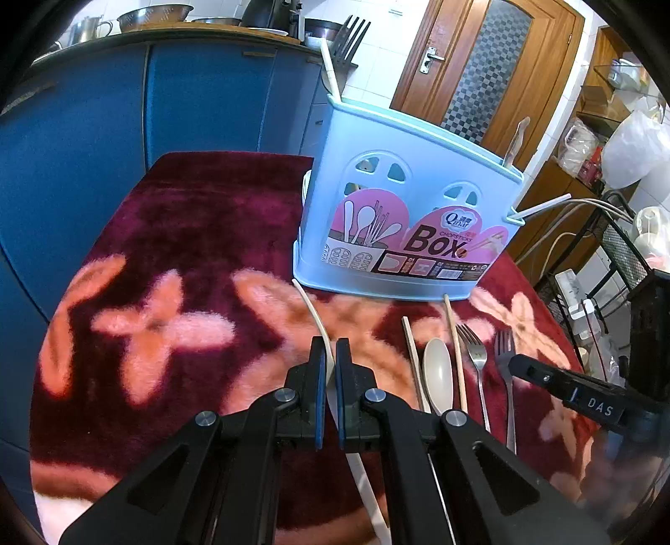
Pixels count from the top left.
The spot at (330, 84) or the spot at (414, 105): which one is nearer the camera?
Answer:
the spot at (330, 84)
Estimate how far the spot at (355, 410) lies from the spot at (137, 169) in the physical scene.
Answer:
~61.8 centimeters
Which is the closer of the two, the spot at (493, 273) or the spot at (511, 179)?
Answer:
the spot at (511, 179)
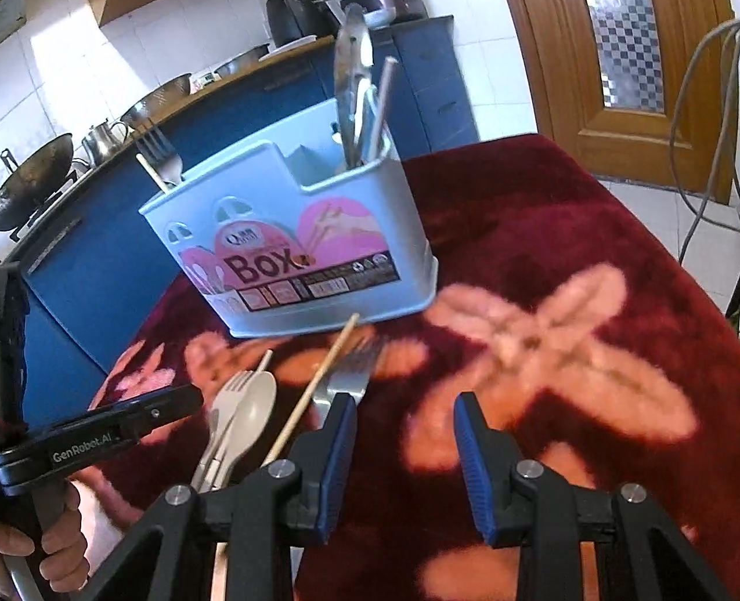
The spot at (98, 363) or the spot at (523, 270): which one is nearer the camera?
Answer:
the spot at (523, 270)
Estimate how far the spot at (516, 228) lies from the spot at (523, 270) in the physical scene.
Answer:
~5.5 centimeters
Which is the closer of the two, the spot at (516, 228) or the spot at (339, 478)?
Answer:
the spot at (339, 478)
